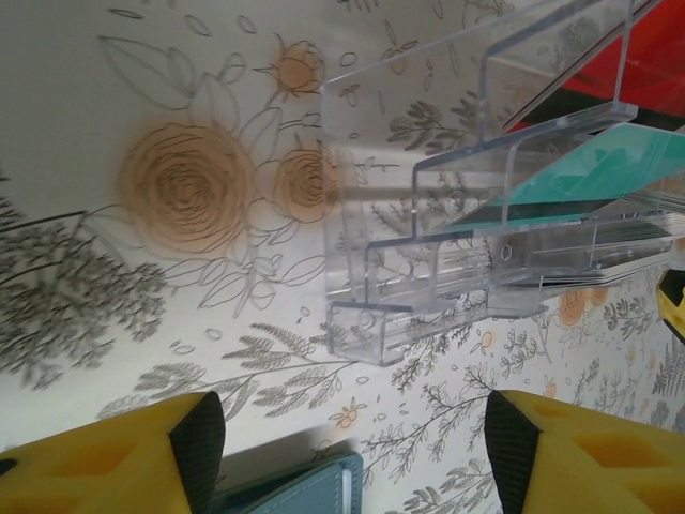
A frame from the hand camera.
**Question:** How far is the wallet from my fingertips in centimetres? Use a full sentence.
**Answer:** Measured at the fingertips, my distance to the wallet is 7.8 centimeters.

